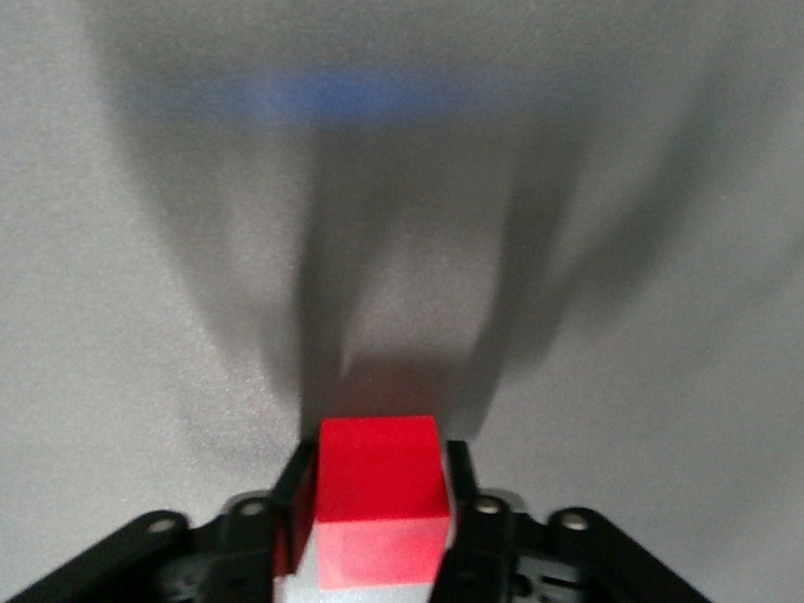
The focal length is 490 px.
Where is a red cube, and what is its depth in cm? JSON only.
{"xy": [383, 515], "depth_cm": 12.4}
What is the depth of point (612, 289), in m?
0.13
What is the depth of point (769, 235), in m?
0.13
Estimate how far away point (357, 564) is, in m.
0.13
